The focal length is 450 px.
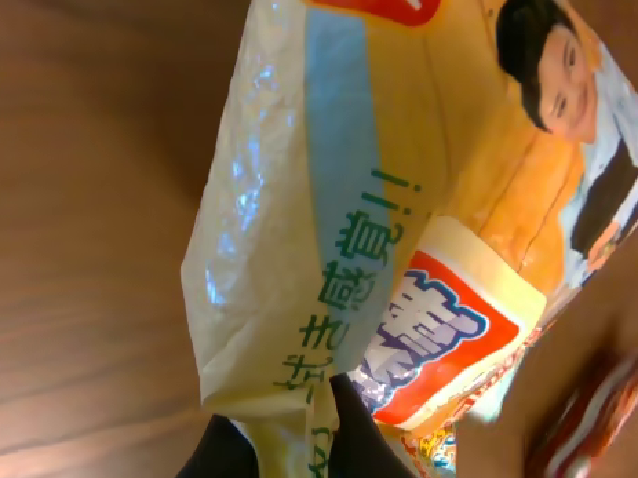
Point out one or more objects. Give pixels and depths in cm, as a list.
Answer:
- yellow snack packet (394, 230): 7.0 cm

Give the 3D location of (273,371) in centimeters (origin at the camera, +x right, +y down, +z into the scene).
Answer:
(-0.7, 2.1, 7.2)

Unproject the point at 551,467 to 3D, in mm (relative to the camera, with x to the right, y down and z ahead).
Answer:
(209, 207, 421)

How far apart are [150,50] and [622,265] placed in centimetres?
49.1

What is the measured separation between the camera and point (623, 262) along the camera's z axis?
1.599ft

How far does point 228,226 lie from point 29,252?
203 millimetres

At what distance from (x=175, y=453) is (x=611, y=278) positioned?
1.469 ft

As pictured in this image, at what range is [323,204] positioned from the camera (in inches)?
2.61

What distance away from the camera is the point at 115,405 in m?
0.244

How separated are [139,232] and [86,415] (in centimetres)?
10.7

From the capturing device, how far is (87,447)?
23.7 centimetres

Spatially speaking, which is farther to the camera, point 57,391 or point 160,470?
point 160,470

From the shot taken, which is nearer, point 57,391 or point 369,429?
point 369,429

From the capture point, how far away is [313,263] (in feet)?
0.223

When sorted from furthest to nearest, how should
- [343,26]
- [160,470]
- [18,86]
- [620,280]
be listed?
[620,280] > [160,470] > [18,86] > [343,26]

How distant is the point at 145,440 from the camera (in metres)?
0.253

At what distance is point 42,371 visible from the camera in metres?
0.225

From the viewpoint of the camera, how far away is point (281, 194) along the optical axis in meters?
0.066
